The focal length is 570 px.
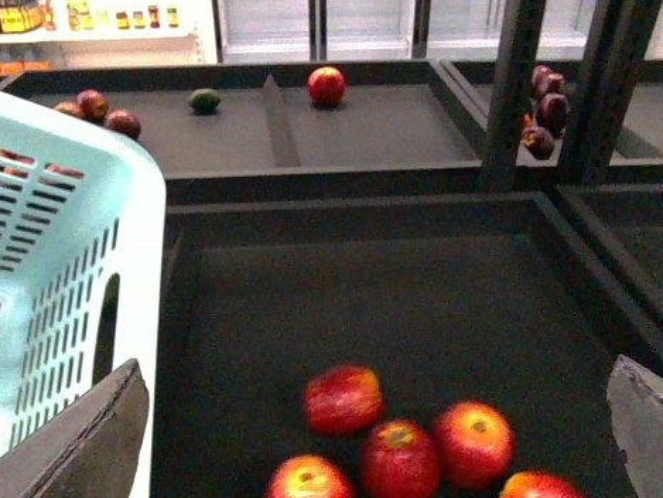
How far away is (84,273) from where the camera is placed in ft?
1.278

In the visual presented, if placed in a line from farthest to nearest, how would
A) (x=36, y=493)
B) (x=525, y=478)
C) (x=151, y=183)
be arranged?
(x=525, y=478) → (x=151, y=183) → (x=36, y=493)

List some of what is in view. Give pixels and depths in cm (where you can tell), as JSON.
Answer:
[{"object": "basket", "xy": [9, 255], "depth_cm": 42.4}, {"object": "lone avocado", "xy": [204, 101]}]

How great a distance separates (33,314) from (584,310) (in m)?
0.683

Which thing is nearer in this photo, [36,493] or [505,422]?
[36,493]

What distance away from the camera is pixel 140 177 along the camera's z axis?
14.28 inches

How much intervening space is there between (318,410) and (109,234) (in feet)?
0.994

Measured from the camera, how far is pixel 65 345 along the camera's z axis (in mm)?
378

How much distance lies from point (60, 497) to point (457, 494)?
20.73 inches

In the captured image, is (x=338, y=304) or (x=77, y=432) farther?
(x=338, y=304)

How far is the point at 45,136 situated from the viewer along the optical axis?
13.60 inches

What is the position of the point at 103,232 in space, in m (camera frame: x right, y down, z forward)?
(-0.155, -0.011, 0.379)

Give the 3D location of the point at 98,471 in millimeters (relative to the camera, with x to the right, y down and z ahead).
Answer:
(-34, 33, 81)

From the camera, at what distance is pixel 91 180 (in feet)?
1.244

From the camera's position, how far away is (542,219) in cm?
90.7

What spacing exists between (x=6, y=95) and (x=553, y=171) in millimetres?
858

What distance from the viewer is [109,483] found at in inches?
3.34

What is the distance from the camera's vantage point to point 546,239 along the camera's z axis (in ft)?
2.940
